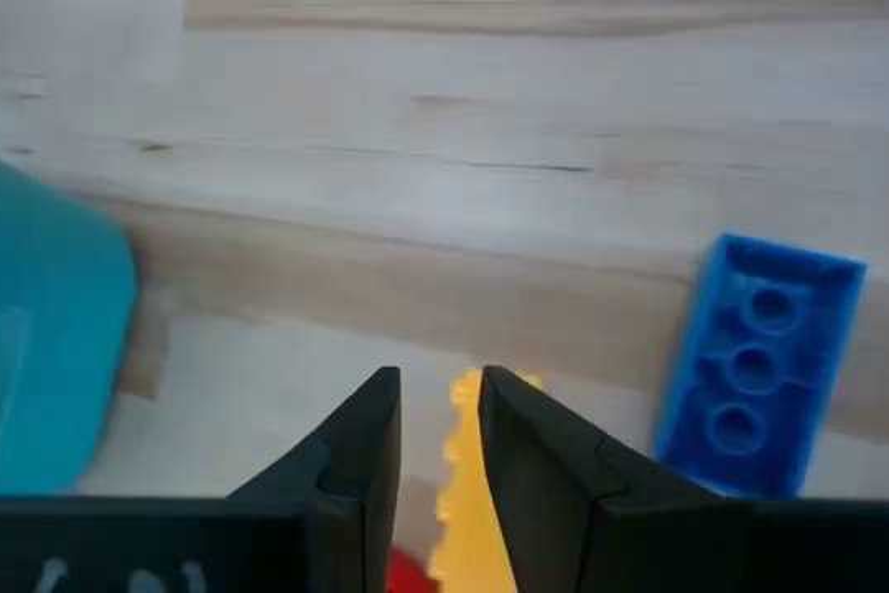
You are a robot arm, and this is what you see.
the blue block forward separation from the fingertips along the approach axis: 1.2 in.
the blue block sideways correction: 3.5 in to the right.
